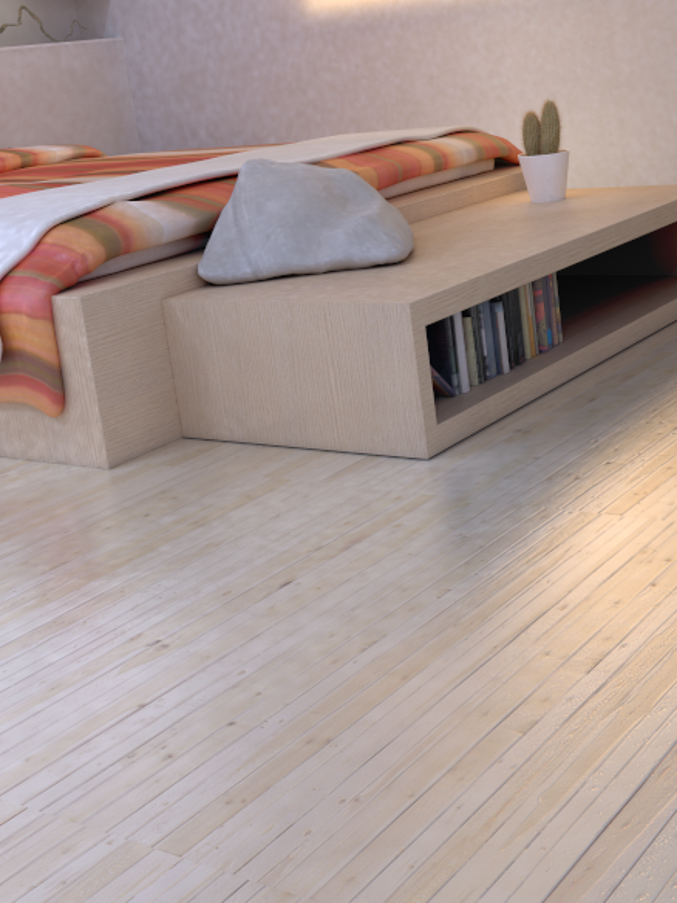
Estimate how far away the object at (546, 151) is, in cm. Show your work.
Endpoints: (533, 111), (552, 202)
Physical size ~ 25.6 cm
Size in the image = sqrt((552 - 533)**2 + (202 - 111)**2) = 93 px
Focal length ~ 1370 px
Distance from the camera = focal length * physical size / size in the image = 1370 * 25.6 / 93 = 377.1 cm
